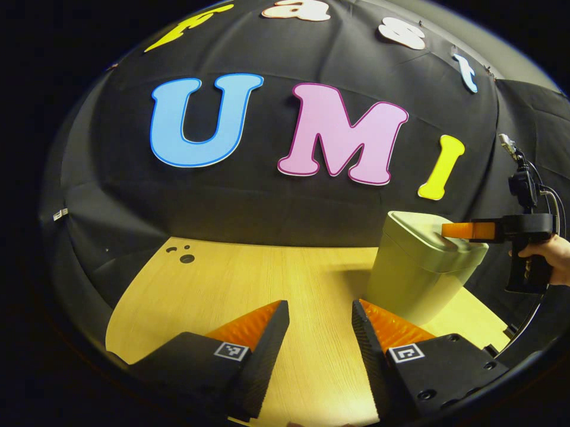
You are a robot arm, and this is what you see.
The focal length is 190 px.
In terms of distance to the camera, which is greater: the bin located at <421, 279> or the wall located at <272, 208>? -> The wall is farther.
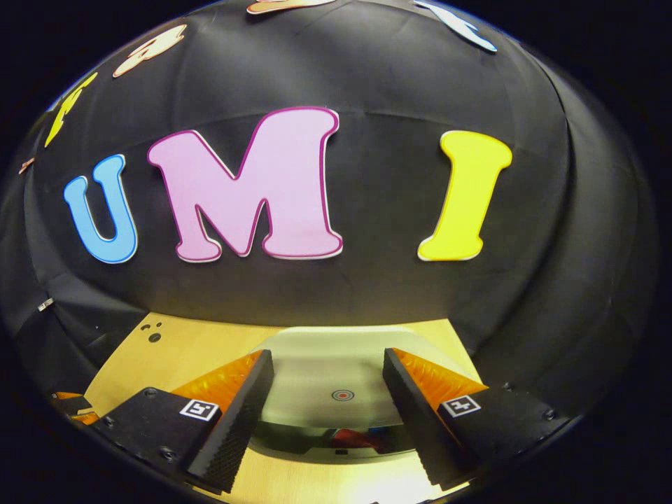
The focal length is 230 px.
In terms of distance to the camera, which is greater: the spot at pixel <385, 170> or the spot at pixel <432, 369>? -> The spot at pixel <385, 170> is farther.
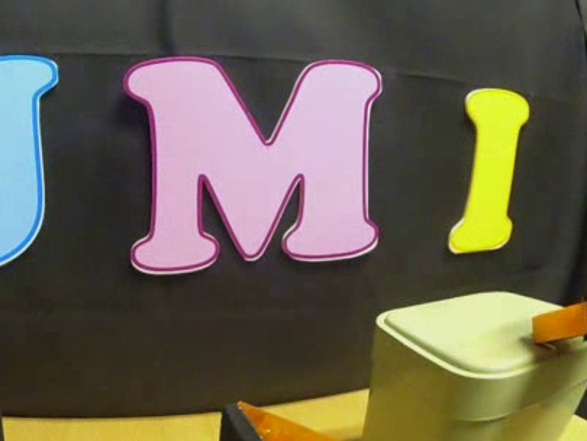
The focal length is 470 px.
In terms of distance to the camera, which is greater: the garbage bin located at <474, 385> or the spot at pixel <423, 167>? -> The spot at pixel <423, 167> is farther.
